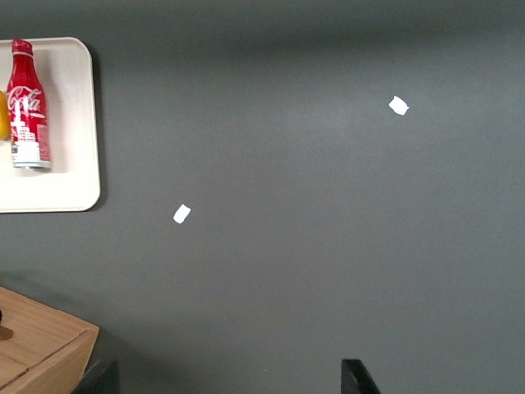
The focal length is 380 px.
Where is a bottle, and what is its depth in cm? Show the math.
Location: (26, 93)
Endpoints: (22, 41), (31, 168)
Apparent size = √((31 − 22)² + (168 − 41)²) = 127 px
Physical size ≈ 18.1 cm
Distance = focal length × physical size ÷ apparent size = 380 × 18.1 ÷ 127 = 54.2 cm
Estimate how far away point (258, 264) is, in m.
0.608
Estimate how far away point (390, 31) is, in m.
0.569
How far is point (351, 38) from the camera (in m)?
0.572
